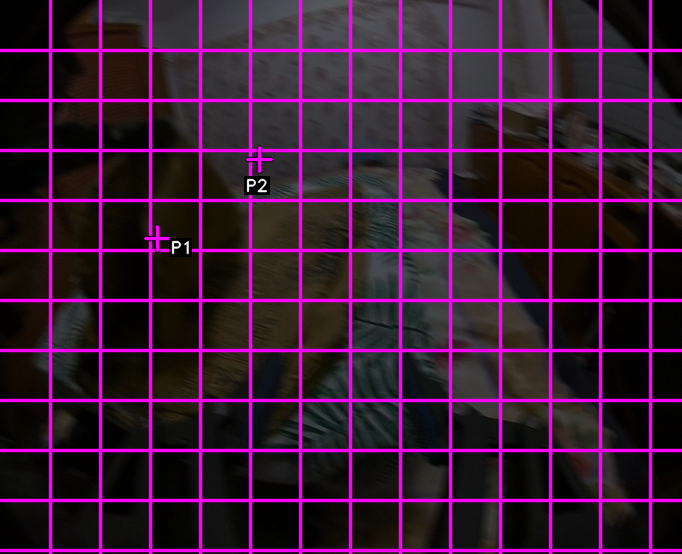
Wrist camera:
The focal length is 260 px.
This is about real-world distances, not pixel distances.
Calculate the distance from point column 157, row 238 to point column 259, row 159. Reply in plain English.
That's roughly 2.22 m.
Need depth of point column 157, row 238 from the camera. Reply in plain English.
That's 0.15 m.
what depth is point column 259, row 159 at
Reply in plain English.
Looks like 1.99 m.
